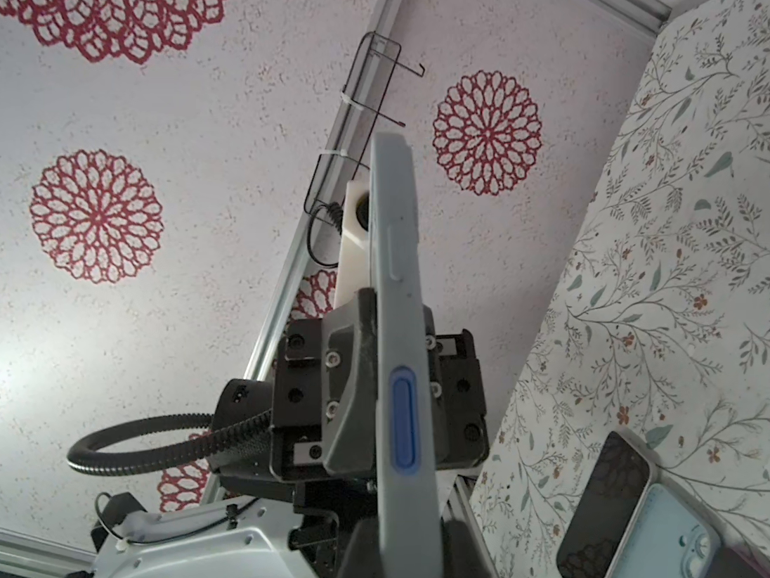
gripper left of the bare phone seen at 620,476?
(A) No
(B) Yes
(B) Yes
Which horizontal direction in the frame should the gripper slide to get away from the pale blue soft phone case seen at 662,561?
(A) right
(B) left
(B) left
